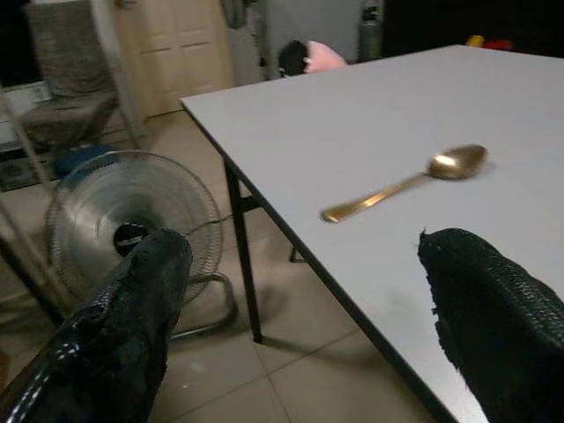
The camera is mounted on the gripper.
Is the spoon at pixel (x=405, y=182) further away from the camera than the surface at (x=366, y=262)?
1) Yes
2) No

1) Yes

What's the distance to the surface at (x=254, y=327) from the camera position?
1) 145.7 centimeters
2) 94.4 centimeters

2) 94.4 centimeters

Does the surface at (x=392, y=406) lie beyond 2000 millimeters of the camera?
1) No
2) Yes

1) No

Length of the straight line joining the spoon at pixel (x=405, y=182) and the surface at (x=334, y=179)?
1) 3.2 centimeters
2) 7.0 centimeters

2) 7.0 centimeters

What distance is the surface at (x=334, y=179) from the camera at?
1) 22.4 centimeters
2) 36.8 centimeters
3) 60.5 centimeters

2) 36.8 centimeters

